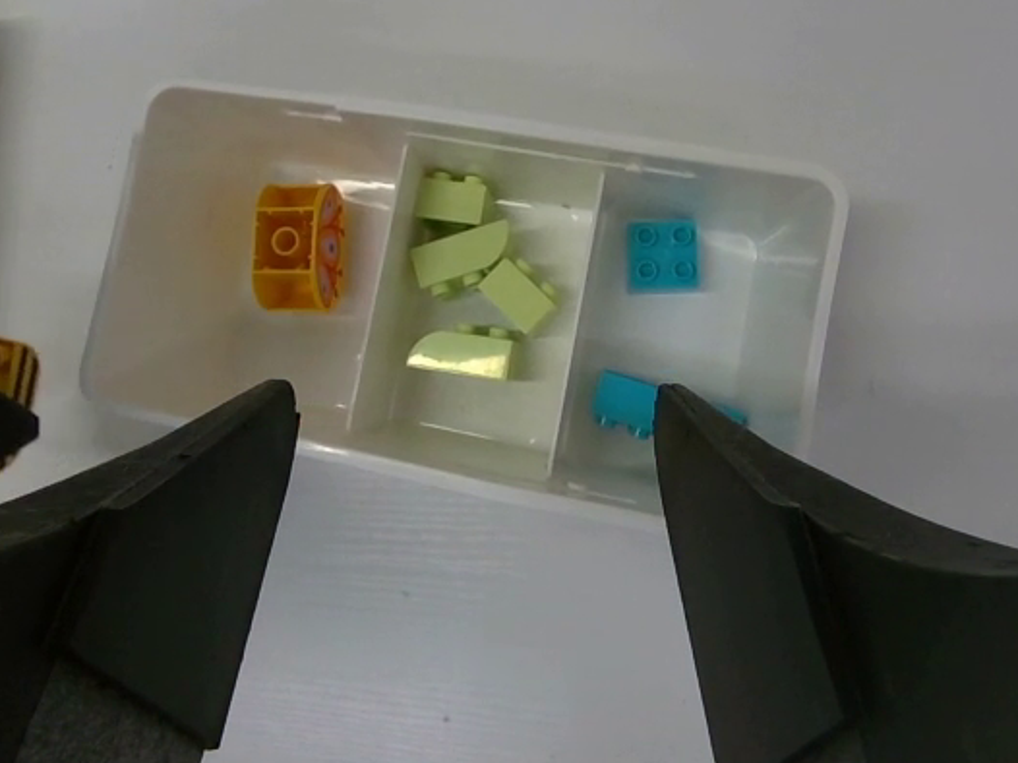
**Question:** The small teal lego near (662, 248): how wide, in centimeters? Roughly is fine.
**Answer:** 3 cm

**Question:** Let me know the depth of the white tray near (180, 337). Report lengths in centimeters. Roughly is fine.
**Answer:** 36 cm

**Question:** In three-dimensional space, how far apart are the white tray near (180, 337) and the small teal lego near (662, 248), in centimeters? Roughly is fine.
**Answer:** 23 cm

